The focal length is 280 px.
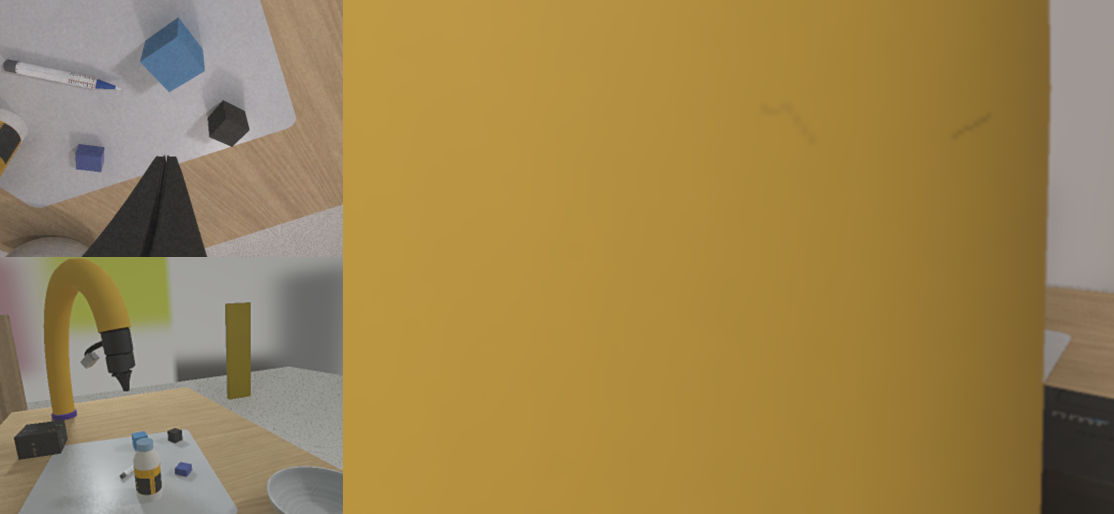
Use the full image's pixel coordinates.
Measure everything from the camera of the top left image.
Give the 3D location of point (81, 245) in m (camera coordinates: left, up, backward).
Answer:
(0.137, -0.180, -0.469)

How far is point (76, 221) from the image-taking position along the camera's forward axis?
1.473 feet

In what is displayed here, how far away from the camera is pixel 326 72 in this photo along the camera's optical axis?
0.247m

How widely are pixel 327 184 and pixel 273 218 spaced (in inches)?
4.12

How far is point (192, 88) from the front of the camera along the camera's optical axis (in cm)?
26.7

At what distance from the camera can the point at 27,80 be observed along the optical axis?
0.885 ft

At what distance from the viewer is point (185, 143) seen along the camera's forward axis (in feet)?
1.053

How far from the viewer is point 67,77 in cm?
25.3

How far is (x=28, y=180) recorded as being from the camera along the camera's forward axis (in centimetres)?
37.8

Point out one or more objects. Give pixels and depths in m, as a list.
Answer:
- cube (173, 55): 0.204 m
- pen (56, 75): 0.252 m
- block (89, 157): 0.320 m

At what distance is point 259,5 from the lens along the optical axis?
0.208 meters

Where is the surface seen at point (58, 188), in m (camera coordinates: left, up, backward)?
(0.146, -0.076, -0.389)
